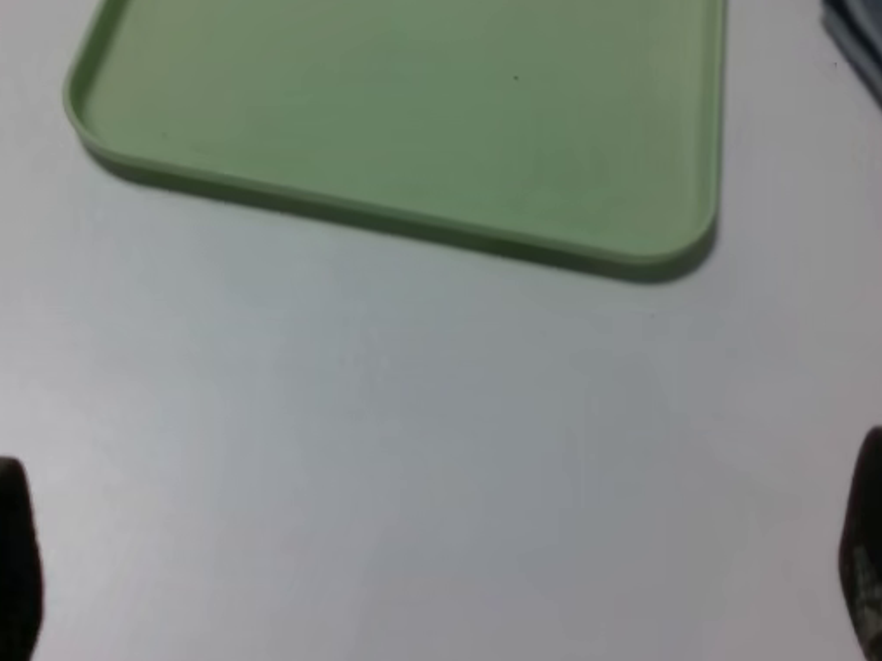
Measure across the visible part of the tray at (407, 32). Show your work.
True span ~ 27.3 cm
Edge pixels: (88, 39), (722, 61)
Apparent span = sqrt((722 - 88)**2 + (61 - 39)**2) = 634 px
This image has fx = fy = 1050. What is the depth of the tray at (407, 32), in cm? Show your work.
Distance from the camera = focal length * true span / apparent span = 1050 * 27.3 / 634 = 45.2 cm
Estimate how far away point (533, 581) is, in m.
0.350
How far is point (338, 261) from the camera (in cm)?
40.7
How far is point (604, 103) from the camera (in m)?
0.455
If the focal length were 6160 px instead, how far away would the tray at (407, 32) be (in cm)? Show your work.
Distance from the camera = focal length * true span / apparent span = 6160 * 27.3 / 634 = 265.2 cm
